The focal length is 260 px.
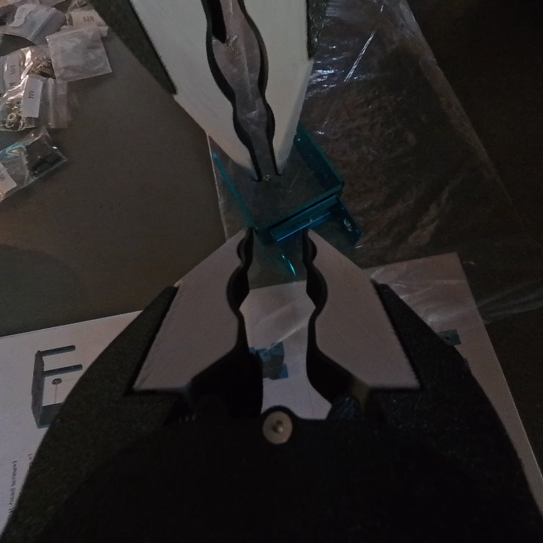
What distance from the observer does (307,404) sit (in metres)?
0.143

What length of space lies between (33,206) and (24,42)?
16.2 centimetres

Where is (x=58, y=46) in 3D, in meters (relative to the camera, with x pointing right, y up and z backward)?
(-0.170, 0.182, -0.208)

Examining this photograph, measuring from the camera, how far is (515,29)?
179 mm

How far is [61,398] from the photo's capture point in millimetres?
157

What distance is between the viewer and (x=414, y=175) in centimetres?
16.4

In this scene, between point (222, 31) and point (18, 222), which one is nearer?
point (222, 31)

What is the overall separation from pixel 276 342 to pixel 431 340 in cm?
9.1

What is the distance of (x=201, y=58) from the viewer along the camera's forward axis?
10.5 cm

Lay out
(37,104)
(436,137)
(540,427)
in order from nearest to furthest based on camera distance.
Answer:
(540,427), (436,137), (37,104)

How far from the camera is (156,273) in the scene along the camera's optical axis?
0.550 feet

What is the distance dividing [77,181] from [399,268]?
223mm

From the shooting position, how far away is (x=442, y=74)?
17.8 cm

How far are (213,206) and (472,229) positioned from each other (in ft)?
0.530

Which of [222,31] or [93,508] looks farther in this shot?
[222,31]

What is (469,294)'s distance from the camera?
0.477ft

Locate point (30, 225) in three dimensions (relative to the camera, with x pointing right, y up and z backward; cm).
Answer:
(-16.1, 3.2, -18.3)

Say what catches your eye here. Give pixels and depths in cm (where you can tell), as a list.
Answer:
- crinkled clear plastic bag (393, 94)
- white printed sheet (18, 401): 15.8 cm
- blue metal bracket assembly (299, 210): 13.7 cm
